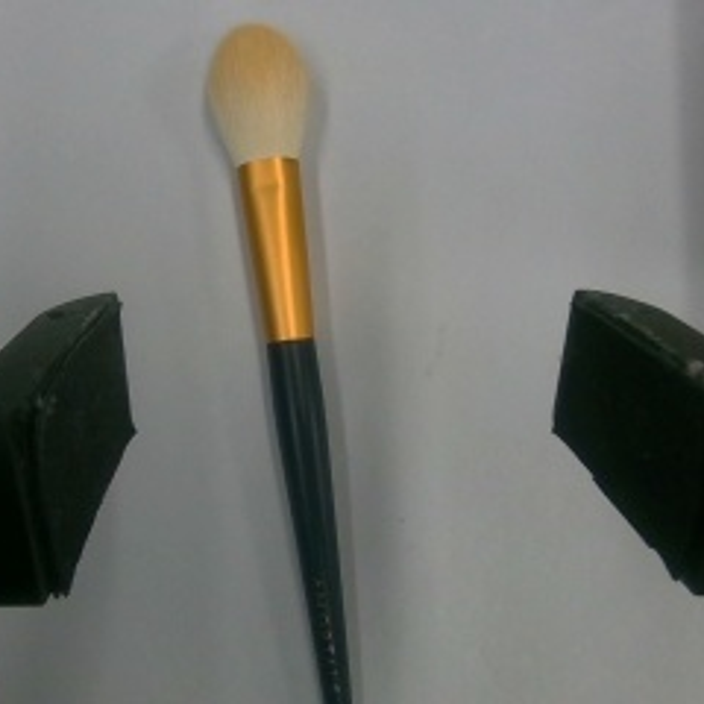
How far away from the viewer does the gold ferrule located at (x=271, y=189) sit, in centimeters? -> 15.7 centimeters
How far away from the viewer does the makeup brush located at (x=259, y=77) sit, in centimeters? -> 15.5 centimeters
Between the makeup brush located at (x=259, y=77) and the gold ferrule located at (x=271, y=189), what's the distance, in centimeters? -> 2.7 centimeters
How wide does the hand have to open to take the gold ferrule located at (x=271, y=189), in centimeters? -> 1.2 centimeters
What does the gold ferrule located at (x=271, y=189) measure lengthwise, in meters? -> 0.045 meters
